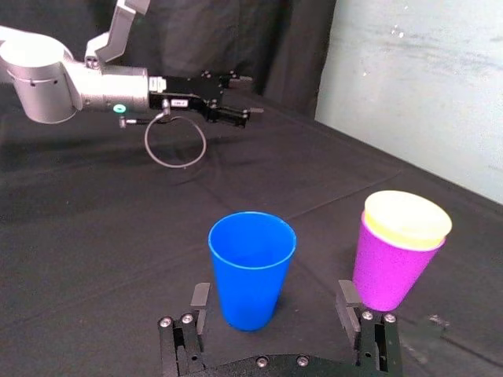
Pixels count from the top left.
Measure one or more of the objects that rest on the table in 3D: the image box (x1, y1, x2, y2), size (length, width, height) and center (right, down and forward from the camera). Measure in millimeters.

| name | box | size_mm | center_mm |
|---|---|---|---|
| blue plastic cup | [208, 211, 296, 331] | [64, 62, 83] | [-2, 70, 246] |

